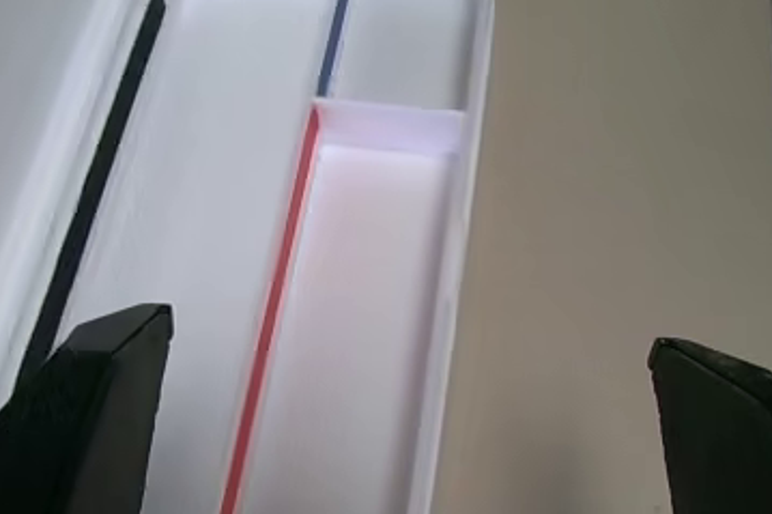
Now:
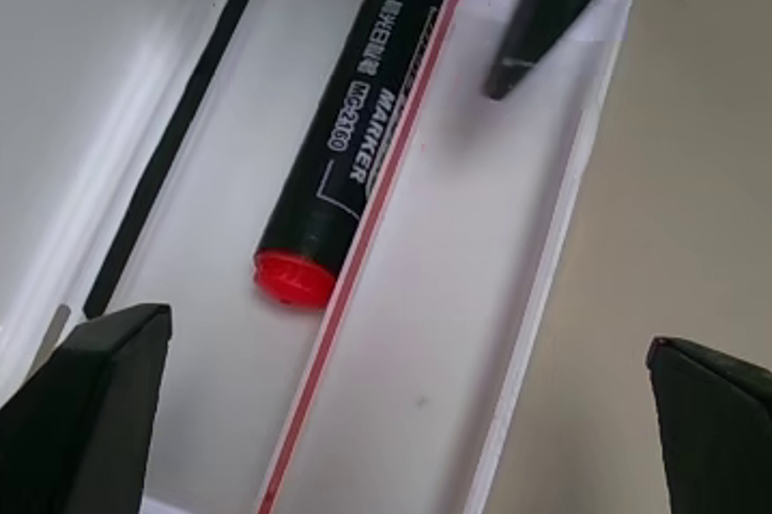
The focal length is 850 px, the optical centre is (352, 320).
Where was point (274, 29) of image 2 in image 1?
[141, 187]
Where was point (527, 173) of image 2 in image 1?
[406, 294]
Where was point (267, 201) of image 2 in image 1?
hidden
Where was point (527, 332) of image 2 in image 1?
[427, 455]
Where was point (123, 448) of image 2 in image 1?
on the gripper
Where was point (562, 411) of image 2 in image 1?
out of view
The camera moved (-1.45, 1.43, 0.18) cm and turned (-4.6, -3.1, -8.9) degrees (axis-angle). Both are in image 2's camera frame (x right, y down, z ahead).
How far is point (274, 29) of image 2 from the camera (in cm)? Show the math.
Same point in image 1: (141, 187)
Lens distortion: small
Corrected for the turn = (141, 187) rotated by (4.6, 3.1, 8.9) degrees = (214, 90)
Shift in y = 90 − 29 = 61 px
Pixels from centre = 90 − 320 = -230 px
Depth = (focal length × move down − pixels from centre × move ahead) / shift = (850 × 1.43 − (-230) × 0.18) / 61 = (1215.5 − (-41.4)) / 61 = 1256.9 / 61 = 20.6 cm
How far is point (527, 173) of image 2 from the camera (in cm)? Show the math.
Same point in image 1: (406, 294)
Lens distortion: small
Corrected for the turn = (406, 294) rotated by (4.6, 3.1, 8.9) degrees = (461, 238)
Shift in x = 461 − 527 = -66 px
Pixels from centre = 461 − 352 = 109 px
Depth = (focal length × move right − pixels from centre × move ahead) / shift = (850 × (-1.45) − 109 × 0.18) / (-66) = (-1232.5 − 19.62) / (-66) = -1252.12 / (-66) = 19.0 cm
